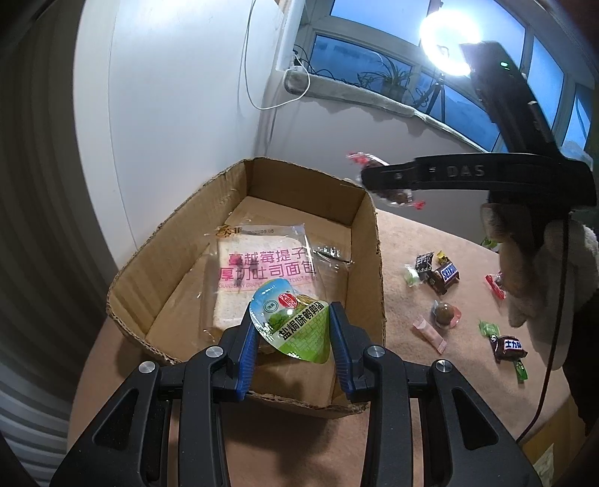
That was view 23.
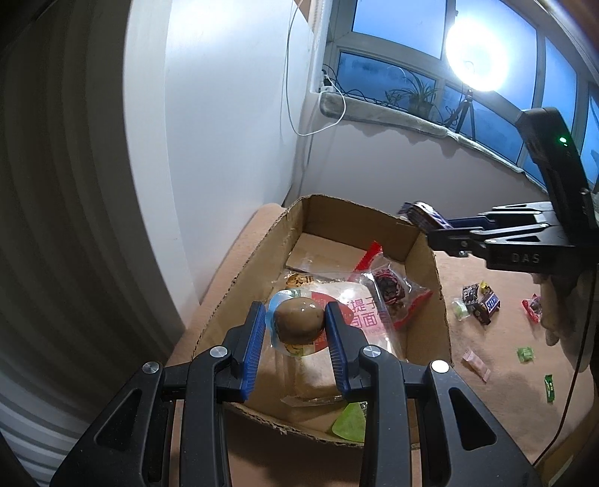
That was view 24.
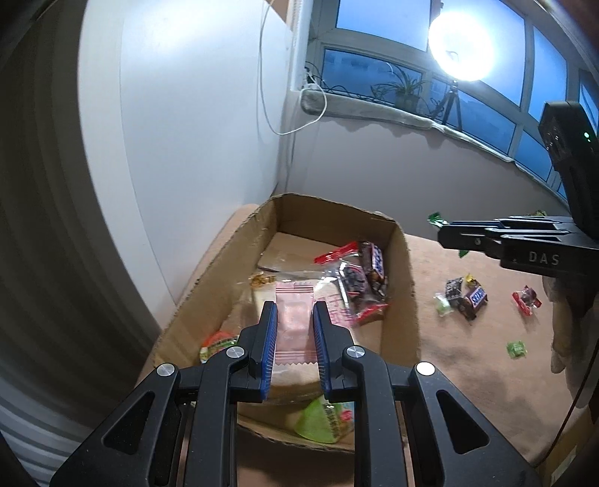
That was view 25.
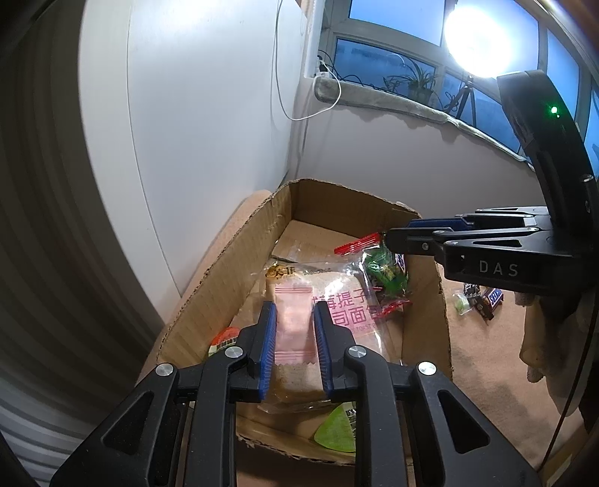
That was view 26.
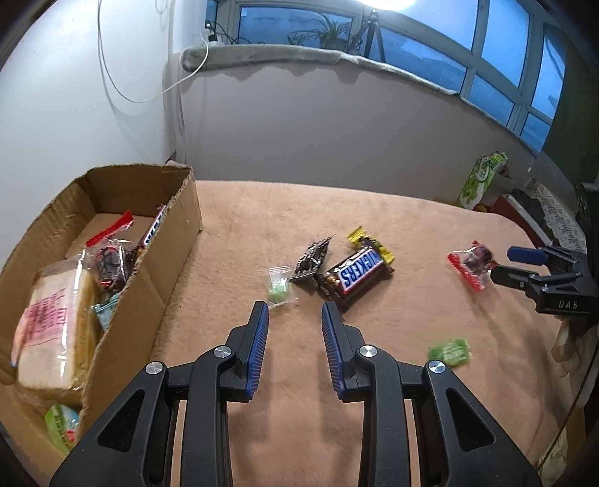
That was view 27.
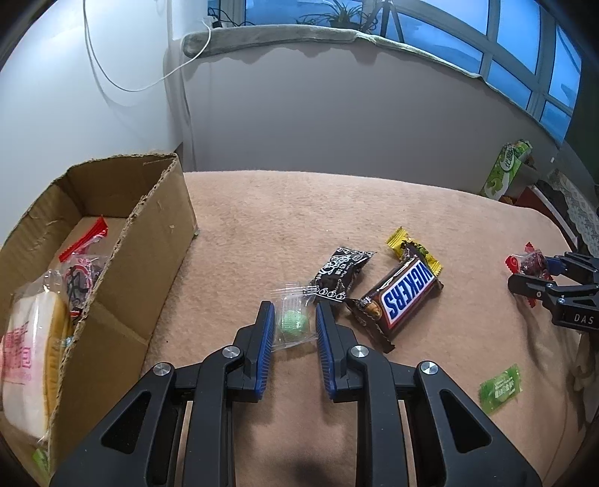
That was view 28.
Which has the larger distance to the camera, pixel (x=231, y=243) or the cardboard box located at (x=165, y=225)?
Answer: pixel (x=231, y=243)
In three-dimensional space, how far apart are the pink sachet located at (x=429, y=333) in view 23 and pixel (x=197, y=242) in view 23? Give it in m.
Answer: 0.262 m
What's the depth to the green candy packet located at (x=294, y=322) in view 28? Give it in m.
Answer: 0.117 m
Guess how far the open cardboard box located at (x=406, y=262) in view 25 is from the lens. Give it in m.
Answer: 0.217 m
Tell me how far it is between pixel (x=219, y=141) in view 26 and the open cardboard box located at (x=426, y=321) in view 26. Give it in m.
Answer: 0.276 m
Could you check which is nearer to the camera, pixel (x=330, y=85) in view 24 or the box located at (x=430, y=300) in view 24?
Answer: the box located at (x=430, y=300) in view 24
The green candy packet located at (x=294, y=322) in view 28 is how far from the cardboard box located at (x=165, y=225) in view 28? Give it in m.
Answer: 0.090 m
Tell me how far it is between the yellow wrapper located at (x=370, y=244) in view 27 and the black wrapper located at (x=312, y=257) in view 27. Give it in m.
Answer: 0.063 m
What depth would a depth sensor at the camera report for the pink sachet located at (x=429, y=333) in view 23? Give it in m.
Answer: 0.208 m
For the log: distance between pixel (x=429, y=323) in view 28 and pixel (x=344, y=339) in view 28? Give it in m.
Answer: 0.080 m
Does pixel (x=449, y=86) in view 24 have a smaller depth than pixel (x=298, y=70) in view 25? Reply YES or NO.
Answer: NO
